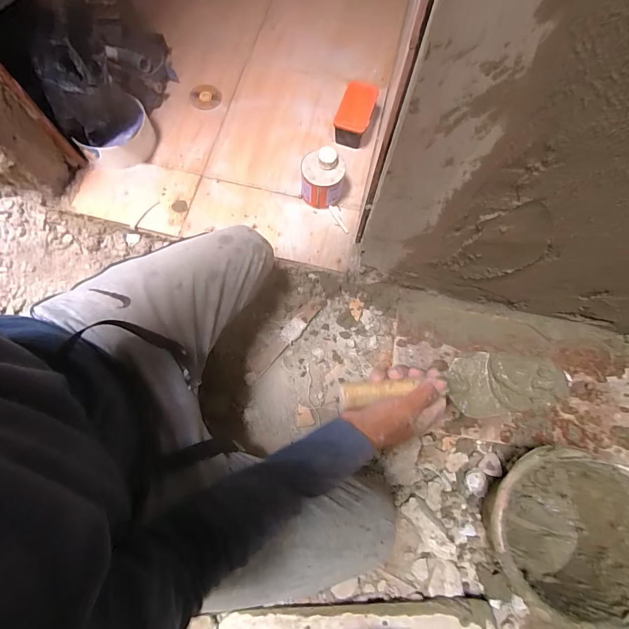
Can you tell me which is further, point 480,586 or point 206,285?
point 480,586

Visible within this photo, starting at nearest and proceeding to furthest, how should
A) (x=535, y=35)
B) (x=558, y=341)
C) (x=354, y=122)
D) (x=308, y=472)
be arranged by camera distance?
(x=535, y=35)
(x=308, y=472)
(x=558, y=341)
(x=354, y=122)

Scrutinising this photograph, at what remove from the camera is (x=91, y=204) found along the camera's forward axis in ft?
2.900

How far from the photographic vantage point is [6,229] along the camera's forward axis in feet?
2.949

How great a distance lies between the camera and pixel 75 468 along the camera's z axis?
25.7 cm

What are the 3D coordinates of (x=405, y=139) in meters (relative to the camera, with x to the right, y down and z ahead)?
(0.106, -0.205, 0.427)

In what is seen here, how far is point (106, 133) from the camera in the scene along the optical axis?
0.853 m

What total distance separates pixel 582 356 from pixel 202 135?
1045mm

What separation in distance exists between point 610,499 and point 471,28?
748 mm

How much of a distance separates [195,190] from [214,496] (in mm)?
743

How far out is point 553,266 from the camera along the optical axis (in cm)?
60.5

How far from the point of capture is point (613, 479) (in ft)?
1.986

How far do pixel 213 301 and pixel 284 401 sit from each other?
27.2 cm

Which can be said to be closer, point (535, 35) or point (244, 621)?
point (535, 35)

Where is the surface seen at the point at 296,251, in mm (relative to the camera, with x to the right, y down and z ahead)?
(-42, -147, 857)

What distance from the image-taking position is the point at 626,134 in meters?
0.354

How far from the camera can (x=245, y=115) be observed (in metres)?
0.967

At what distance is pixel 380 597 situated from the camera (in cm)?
66.9

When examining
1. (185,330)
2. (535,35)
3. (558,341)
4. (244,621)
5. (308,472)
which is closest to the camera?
(535,35)

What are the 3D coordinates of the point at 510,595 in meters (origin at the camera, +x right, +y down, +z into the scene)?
(0.357, 0.513, 0.664)

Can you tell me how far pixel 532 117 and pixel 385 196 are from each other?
202mm

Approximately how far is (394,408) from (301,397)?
0.349 meters

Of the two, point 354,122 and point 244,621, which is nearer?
point 244,621
